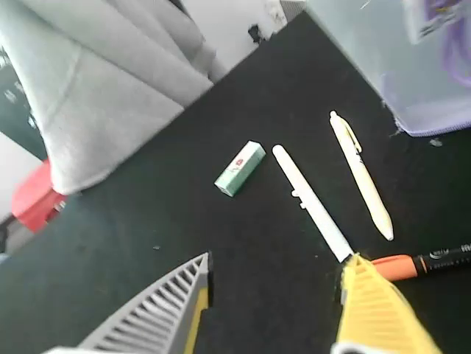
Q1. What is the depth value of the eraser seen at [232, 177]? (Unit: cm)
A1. The depth is 32.2 cm.

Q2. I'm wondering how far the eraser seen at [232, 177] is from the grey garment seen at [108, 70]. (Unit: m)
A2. roughly 0.225 m

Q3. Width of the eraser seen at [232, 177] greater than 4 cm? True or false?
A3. False.

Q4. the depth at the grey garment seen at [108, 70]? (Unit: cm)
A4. Close to 42.0 cm.

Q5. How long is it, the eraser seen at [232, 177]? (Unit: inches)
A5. Best guess, 2.4 in.

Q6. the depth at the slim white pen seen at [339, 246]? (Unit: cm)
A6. Its depth is about 24.4 cm.

